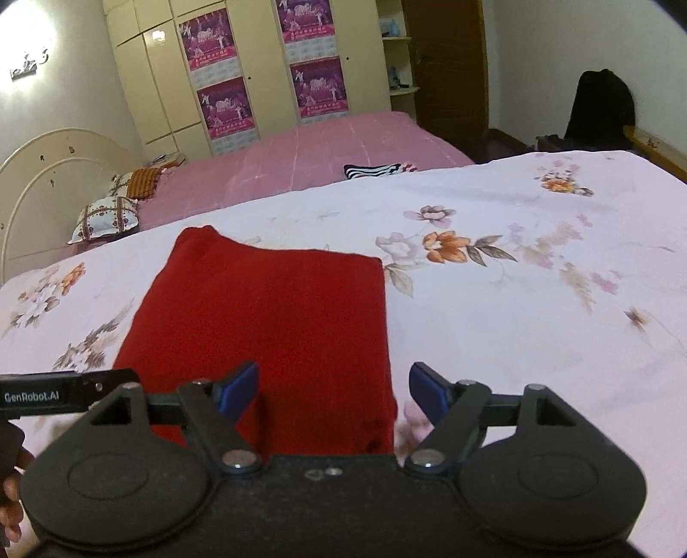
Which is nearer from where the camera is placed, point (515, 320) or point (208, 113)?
point (515, 320)

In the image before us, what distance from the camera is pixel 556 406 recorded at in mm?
70

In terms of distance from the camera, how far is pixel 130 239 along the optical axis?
48.5cm

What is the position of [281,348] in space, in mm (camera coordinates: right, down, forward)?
(-34, 37, 201)

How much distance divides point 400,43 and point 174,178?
7.129 ft

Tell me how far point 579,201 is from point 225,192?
4.058 feet

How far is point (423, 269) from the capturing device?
0.289 m

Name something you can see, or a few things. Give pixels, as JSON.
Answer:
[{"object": "striped garment", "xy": [378, 170]}]

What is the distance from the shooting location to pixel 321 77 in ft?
6.624

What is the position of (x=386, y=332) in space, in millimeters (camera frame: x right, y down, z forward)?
(37, 30, 226)

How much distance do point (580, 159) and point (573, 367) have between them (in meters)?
0.425

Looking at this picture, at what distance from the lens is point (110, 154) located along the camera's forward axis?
5.272 feet

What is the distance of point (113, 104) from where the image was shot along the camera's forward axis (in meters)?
1.634

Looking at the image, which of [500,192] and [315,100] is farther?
[315,100]

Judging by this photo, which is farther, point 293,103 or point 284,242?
point 293,103

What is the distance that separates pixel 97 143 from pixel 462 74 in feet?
10.042

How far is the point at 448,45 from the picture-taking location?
7.012 ft

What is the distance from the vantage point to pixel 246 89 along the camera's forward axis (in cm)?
199.2
